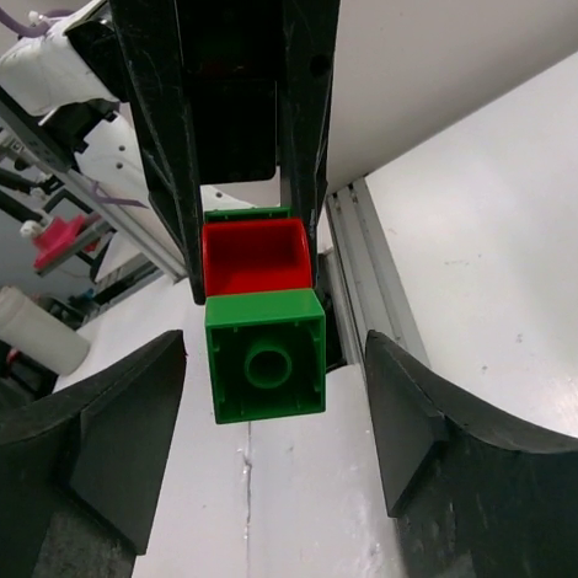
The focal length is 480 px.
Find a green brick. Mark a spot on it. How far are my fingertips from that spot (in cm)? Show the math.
Where the fingertips would meet: at (273, 341), depth ≈ 14.9 cm
Green brick: at (266, 337), depth ≈ 13.1 cm
Ahead = object depth - fingertip depth = 13.1 - 14.9 = -1.8 cm
Right of the fingertips ≈ -0.1 cm
Down from the fingertips ≈ -0.3 cm
Distance = sqrt(ahead^2 + right^2 + down^2) = sqrt((-1.8)^2 + (-0.1)^2 + (-0.3)^2) = 1.8 cm
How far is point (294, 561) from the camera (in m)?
0.41
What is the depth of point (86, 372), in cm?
86.1
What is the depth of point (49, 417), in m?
0.08
